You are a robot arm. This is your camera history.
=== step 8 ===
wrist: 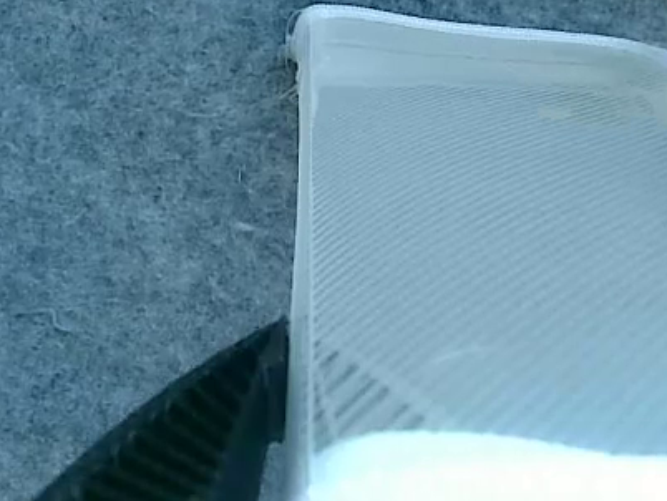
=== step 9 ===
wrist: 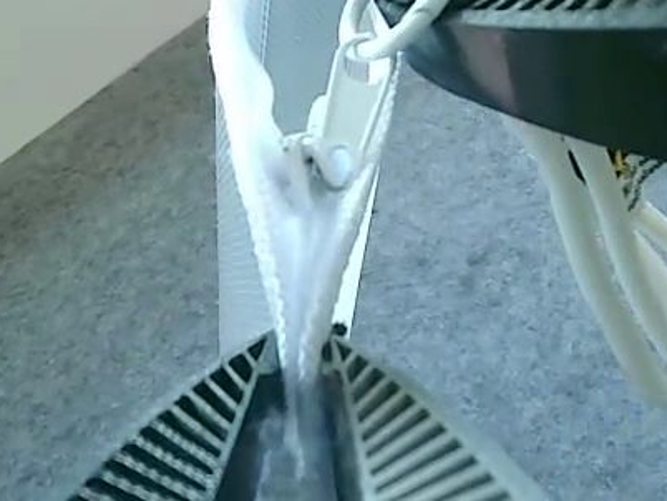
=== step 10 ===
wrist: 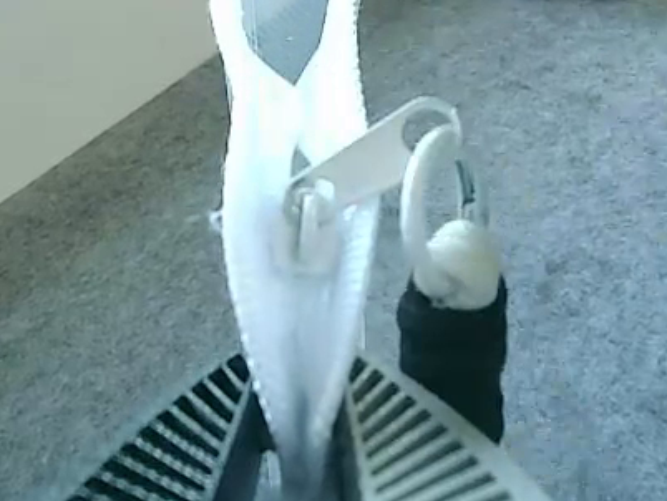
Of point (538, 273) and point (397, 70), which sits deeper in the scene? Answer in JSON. {"estimate": "point (397, 70)"}
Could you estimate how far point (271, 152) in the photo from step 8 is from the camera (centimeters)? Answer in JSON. {"estimate_cm": 27.4}
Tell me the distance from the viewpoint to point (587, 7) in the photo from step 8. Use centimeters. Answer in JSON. {"estimate_cm": 27.4}
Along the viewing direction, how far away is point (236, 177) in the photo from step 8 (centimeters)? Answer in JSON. {"estimate_cm": 27.5}
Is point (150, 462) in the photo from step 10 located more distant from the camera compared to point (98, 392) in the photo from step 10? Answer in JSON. {"estimate": false}
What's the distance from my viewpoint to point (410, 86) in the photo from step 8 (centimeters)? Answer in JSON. {"estimate_cm": 25.4}
